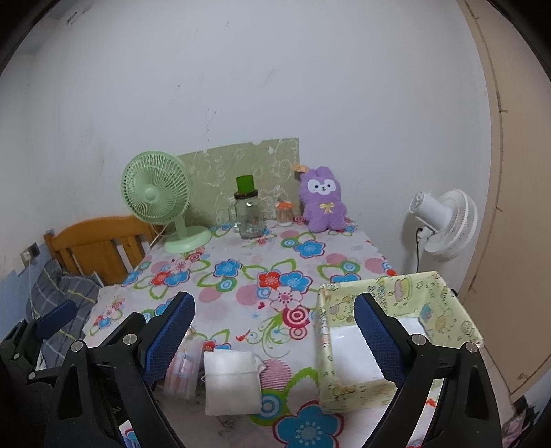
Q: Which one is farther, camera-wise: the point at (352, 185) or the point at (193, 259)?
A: The point at (352, 185).
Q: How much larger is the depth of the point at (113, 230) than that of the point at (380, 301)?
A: 456 mm.
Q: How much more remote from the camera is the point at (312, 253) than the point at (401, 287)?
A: 268 mm.
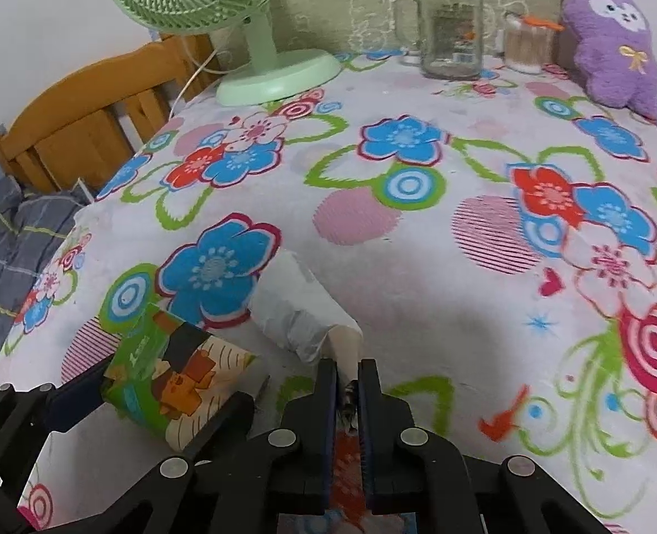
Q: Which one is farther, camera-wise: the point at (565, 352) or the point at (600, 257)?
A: The point at (600, 257).
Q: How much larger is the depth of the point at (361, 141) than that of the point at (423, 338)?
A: 117 mm.
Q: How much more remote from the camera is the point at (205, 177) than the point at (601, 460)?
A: 185 mm.
